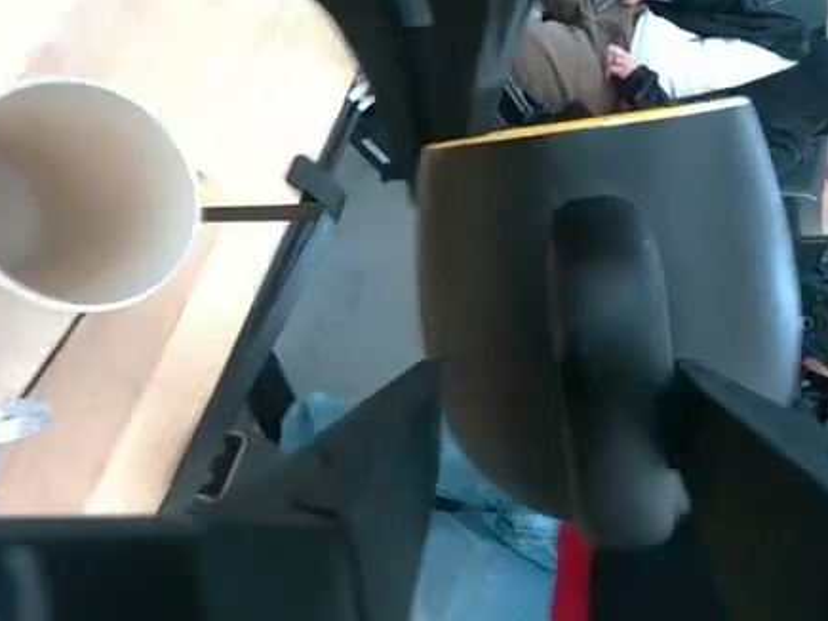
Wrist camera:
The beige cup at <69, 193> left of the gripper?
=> yes
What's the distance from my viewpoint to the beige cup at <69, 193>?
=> 28.1 cm
